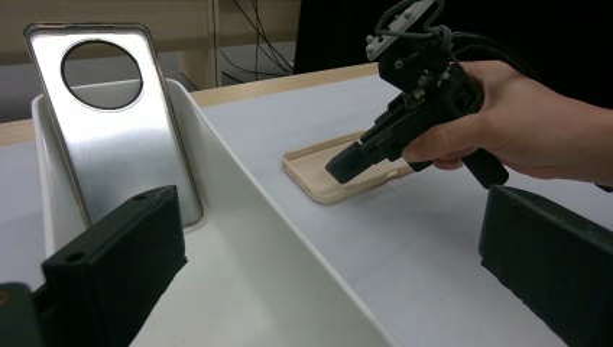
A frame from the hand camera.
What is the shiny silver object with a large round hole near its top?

It is a phone case with a round camera cutout.

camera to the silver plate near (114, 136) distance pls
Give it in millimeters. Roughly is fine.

Roughly 235 millimeters.

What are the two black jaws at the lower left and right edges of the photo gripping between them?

Nothing, they're open

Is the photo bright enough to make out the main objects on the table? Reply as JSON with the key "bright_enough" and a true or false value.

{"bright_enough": true}

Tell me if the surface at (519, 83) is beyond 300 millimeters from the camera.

no

